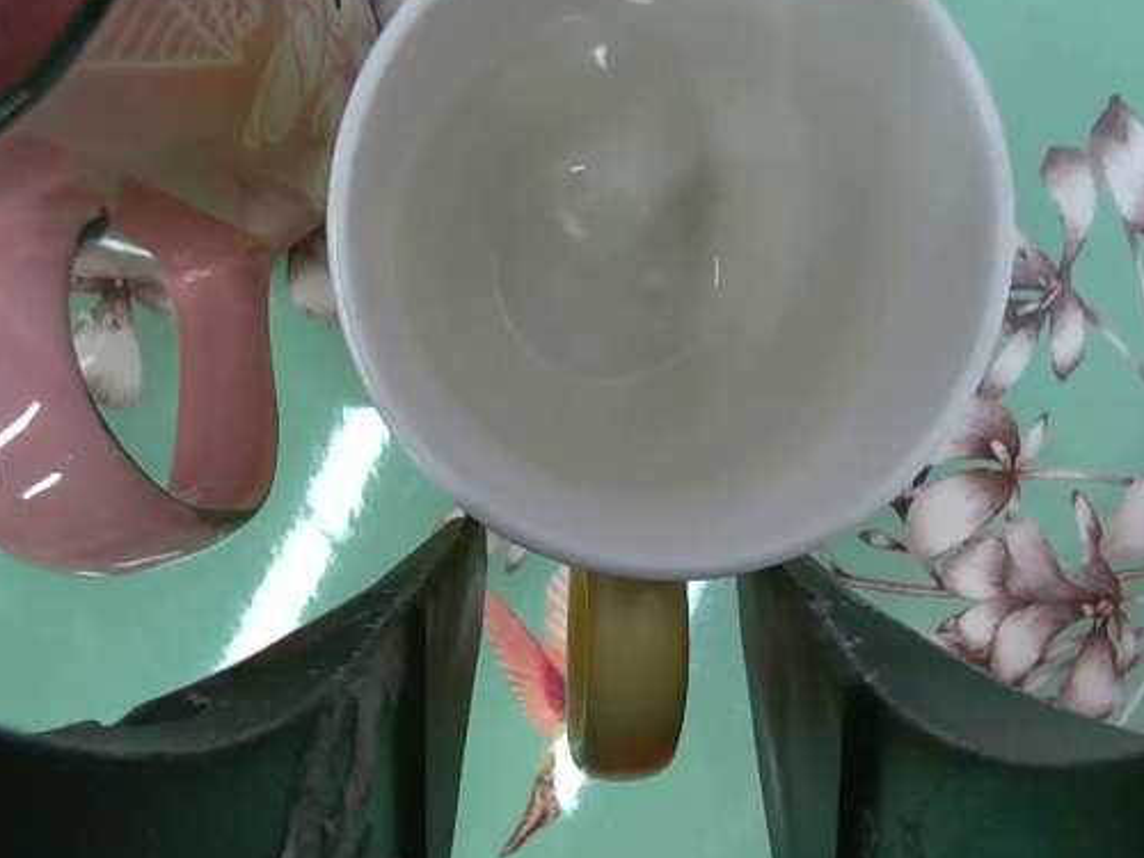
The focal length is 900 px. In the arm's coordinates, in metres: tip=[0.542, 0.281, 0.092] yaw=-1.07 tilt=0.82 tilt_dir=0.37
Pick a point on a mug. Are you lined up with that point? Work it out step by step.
Mug: pixel (140, 35)
Spot straight below the gripper: (613, 536)
Error right in the image ≈ -0.052 m
Error up in the image ≈ 0.061 m
Image right, in the arm's axes = (cos(yaw), sin(yaw)) = (cos(-1.07), sin(-1.07)) = (0.480, -0.877)
Image up, in the arm's axes = (-sin(yaw), cos(yaw)) = (0.877, 0.480)
Move = error right * image right + error up * image up = -0.052 * (0.480, -0.877) + 0.061 * (0.877, 0.480) = (0.029, 0.075) m
Goal = tip + move = (0.542, 0.281) + (0.029, 0.075) = (0.571, 0.356) m
Length of the move = sqrt(0.029^2 + 0.075^2) = 0.080 m
Lined up (within 0.02 m)? 0.080 >= 0.02, so no
